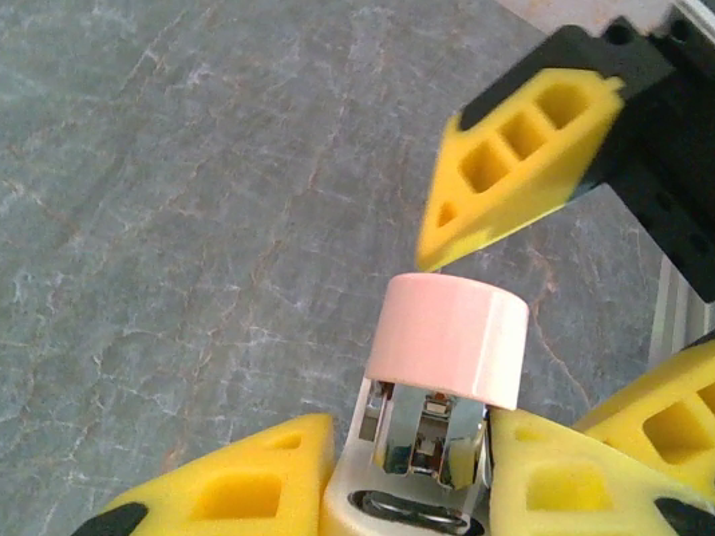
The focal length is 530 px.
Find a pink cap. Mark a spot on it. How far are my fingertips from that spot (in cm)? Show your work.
Where the fingertips would meet: pixel (413, 440), depth ≈ 9.4 cm
Pink cap: pixel (450, 334), depth ≈ 7.0 cm
Forward = object depth - fingertip depth = 7.0 - 9.4 = -2.4 cm
Right of the fingertips ≈ 0.5 cm
Down from the fingertips ≈ -2.3 cm
Total distance = sqrt(forward^2 + right^2 + down^2) = sqrt((-2.4)^2 + 0.5^2 + (-2.3)^2) = 3.4 cm
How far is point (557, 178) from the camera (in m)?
0.14
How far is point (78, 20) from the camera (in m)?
0.31
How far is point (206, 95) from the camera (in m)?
0.32
